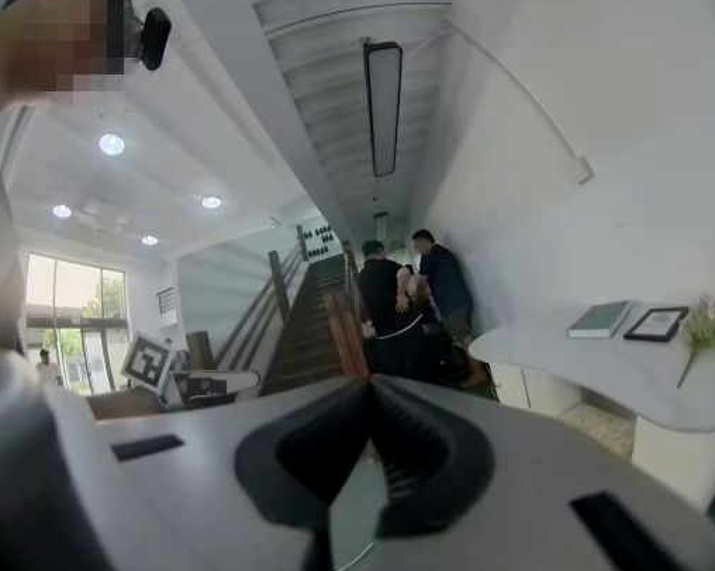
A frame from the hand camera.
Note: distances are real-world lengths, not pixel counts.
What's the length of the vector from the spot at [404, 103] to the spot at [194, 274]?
2.719 m
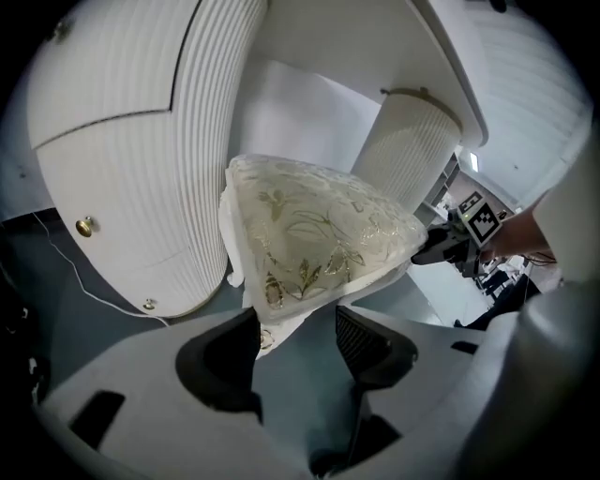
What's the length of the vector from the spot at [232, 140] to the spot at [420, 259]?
0.599 m
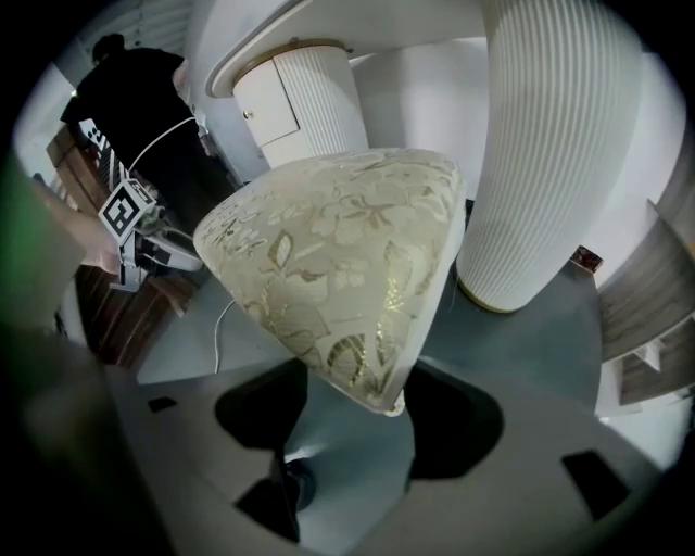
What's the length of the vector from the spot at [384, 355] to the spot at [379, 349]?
0.004 m
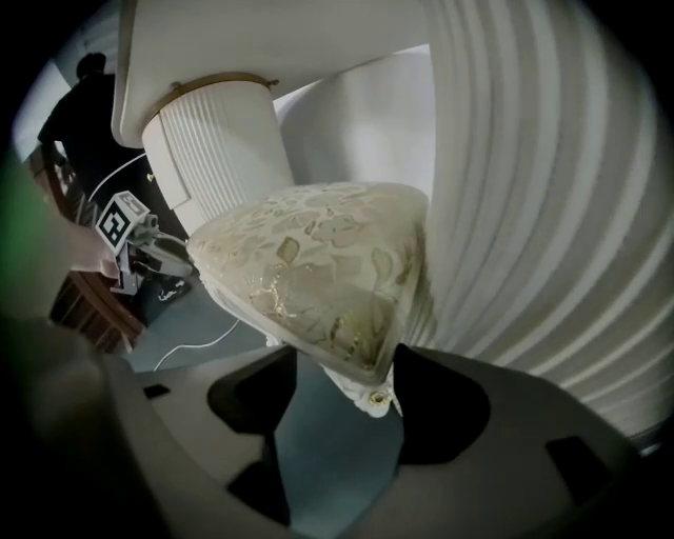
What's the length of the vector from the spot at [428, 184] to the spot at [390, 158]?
0.137 m
